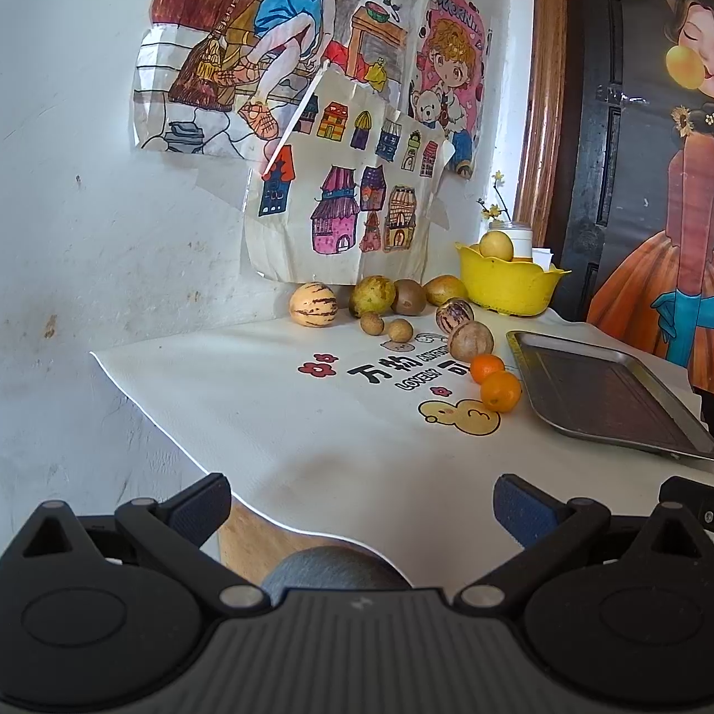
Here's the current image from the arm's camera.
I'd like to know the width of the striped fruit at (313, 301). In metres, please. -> Maybe 0.05 metres.
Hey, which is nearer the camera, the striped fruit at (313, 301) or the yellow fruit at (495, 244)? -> Pretty sure it's the striped fruit.
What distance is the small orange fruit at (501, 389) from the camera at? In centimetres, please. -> Roughly 32 centimetres from the viewpoint.
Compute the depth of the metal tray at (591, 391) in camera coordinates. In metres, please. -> Close to 0.40 metres.
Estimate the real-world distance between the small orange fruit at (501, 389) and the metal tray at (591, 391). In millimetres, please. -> It comes to 162 millimetres.
